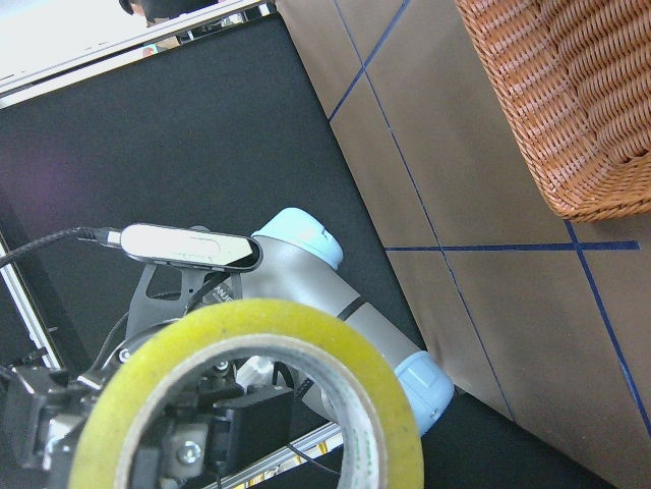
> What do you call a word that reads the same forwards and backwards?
It's called a palindrome.
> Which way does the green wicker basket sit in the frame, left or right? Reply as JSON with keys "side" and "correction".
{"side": "right", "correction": "The wicker basket is tan-brown, not green."}
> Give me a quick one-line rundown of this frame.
A roll of tape is up close in front of a grey robot arm with light blue caps, with a dark surface, a board marked with blue lines and part of a woven basket around it.
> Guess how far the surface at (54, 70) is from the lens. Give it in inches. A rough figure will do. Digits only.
47
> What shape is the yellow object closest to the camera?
It's a ring with a round hole through the middle.
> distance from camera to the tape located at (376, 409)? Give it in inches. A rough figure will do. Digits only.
9
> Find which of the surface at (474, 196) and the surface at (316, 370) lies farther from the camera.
surface at (474, 196)
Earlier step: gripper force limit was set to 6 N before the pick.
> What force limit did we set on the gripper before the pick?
The gripper force limit was set to 6 N.
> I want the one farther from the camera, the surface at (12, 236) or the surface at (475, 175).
surface at (12, 236)
